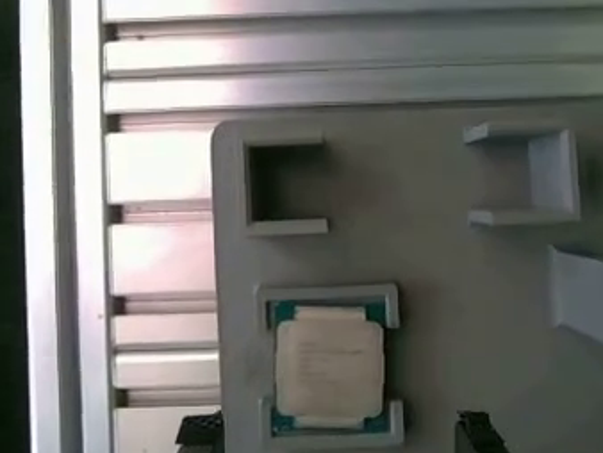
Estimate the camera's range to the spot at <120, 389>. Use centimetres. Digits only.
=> 31.5
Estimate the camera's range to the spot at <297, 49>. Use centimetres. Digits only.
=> 30.4
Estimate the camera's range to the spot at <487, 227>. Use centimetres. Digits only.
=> 30.1
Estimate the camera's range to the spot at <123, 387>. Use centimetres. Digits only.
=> 31.5
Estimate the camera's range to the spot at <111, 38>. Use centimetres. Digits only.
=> 30.8
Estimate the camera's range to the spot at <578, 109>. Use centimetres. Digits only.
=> 30.0
